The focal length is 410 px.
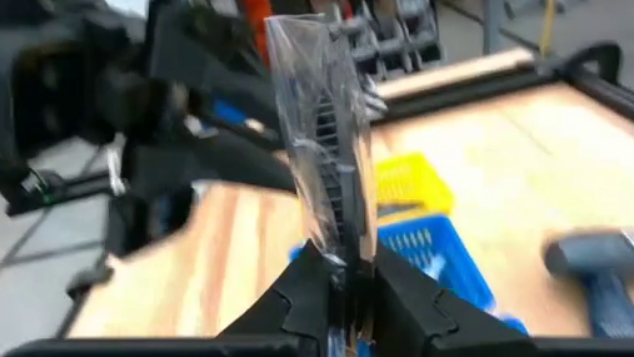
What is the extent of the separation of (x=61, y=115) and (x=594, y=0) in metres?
4.223

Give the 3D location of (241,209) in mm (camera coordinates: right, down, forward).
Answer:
(-109, 45, 577)

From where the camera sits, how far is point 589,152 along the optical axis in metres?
0.504

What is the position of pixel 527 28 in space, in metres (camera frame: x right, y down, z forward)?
(1.638, -1.173, 3.227)

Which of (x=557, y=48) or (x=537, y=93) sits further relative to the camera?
(x=557, y=48)

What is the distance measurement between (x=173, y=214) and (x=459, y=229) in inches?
12.79

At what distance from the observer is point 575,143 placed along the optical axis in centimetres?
52.5

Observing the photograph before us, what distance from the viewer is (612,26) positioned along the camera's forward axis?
287.5cm

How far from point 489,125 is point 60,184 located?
0.772 meters

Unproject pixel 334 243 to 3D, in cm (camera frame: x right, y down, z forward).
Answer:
(0.3, 1.3, 8.3)

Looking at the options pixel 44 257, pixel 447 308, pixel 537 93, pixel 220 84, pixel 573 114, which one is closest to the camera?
pixel 447 308

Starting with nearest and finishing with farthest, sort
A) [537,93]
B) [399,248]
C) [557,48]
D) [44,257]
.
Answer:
[399,248] < [537,93] < [44,257] < [557,48]

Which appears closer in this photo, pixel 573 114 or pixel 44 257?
pixel 573 114

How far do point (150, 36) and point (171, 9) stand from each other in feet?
0.049

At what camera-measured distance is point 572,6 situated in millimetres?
3393

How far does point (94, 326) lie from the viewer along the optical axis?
448mm

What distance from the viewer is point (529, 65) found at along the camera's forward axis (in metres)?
0.704

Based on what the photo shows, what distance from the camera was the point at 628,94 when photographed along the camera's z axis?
1.861 ft

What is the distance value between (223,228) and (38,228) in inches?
100.50

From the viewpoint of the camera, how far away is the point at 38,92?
0.153m

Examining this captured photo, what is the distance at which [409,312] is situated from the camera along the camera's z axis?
66 mm

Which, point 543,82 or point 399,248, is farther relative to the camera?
point 543,82
